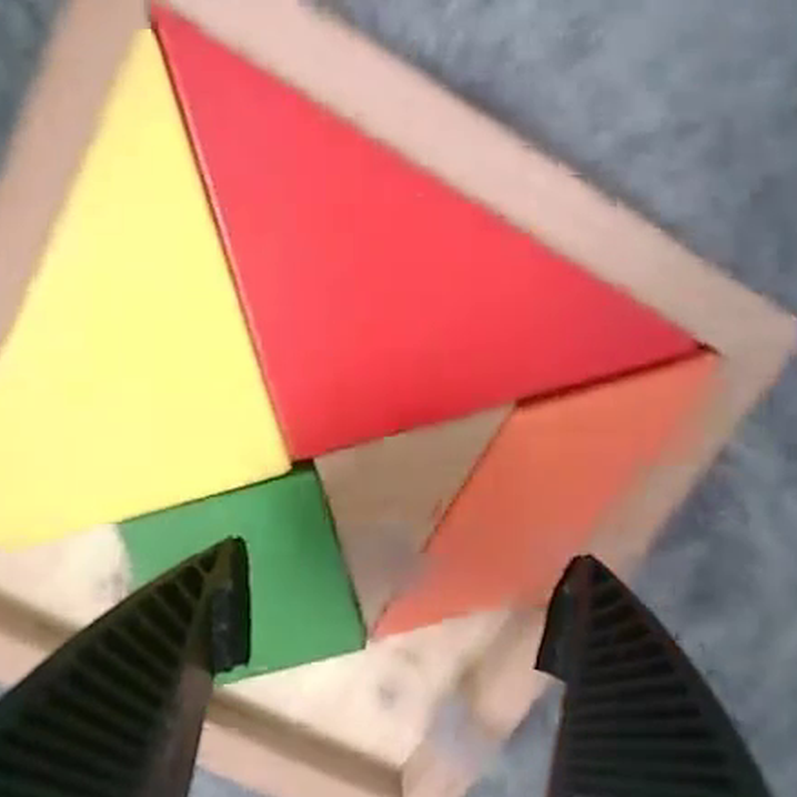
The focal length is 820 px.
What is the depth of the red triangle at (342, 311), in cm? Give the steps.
True size: about 4.3 cm
Edges: (278, 414), (428, 174)
Size in the image = sqrt((428 - 278)^2 + (414 - 174)^2) = 283 px
Distance from the camera = focal length * true size / size in the image = 820 * 4.3 / 283 = 12.5 cm
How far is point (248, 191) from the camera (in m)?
0.12
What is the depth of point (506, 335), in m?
0.13
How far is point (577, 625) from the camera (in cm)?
10.6
